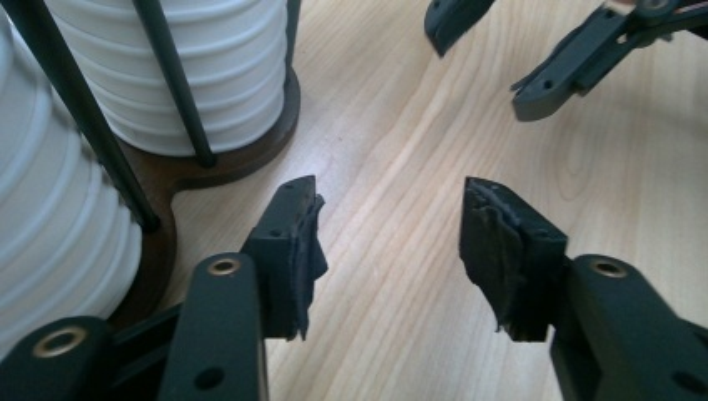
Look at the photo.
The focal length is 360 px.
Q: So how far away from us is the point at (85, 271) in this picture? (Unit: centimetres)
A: 10.8
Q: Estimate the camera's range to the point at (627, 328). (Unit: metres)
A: 0.053
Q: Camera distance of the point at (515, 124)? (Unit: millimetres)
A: 237
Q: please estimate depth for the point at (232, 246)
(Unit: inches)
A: 6.4
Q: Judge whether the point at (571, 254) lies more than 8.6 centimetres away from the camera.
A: yep
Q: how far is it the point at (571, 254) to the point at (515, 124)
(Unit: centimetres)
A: 9.0
